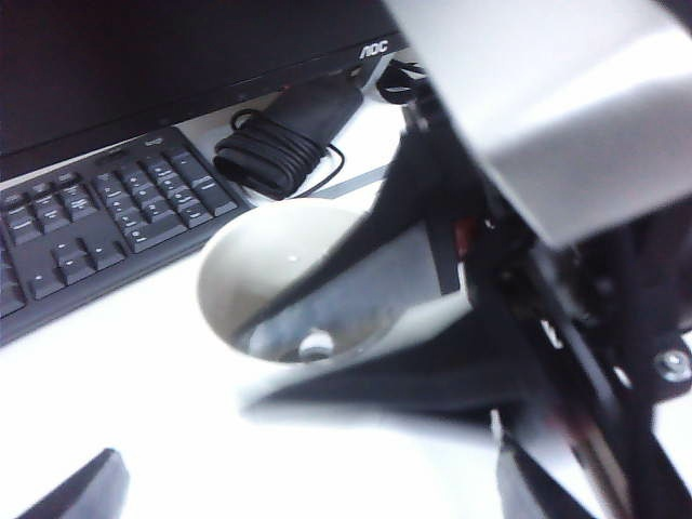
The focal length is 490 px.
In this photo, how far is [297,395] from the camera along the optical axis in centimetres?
13.4

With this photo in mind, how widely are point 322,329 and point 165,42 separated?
219 millimetres

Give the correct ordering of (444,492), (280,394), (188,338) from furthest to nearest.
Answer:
1. (188,338)
2. (444,492)
3. (280,394)

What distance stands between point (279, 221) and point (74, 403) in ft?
0.584

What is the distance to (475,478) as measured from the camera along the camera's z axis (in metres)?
0.255

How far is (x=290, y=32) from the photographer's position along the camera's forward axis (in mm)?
329

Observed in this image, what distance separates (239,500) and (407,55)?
1.501 feet

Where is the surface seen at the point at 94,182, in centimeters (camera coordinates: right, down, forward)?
(-19.7, -5.9, 37.3)

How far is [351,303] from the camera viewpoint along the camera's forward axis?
16.3 centimetres

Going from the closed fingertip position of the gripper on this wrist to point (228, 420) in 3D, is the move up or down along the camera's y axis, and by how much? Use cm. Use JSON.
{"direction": "down", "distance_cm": 5.2}

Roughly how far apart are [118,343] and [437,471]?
0.678 feet

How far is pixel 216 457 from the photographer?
0.860 feet

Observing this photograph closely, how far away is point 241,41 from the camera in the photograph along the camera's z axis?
31.5 cm

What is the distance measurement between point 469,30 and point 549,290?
0.067 metres

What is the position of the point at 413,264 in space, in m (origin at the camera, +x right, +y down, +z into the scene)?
(0.019, 0.001, 0.157)

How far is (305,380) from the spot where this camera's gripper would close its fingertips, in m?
0.040

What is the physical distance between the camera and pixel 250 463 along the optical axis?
0.260 meters

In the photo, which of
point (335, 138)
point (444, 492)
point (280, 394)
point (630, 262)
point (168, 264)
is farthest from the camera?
point (335, 138)

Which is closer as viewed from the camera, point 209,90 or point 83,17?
point 83,17

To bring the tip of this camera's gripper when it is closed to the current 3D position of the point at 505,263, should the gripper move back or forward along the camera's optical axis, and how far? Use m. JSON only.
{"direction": "forward", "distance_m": 0.033}

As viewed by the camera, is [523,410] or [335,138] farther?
[335,138]

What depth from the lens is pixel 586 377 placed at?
0.361 feet

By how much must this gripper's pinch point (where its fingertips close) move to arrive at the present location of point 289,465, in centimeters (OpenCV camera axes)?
(-2.5, 7.0, 16.4)

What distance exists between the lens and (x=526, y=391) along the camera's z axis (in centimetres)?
10.5

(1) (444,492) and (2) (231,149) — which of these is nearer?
(1) (444,492)

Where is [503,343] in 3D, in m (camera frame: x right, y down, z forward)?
(0.032, 0.018, 0.107)

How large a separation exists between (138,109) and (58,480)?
0.707 ft
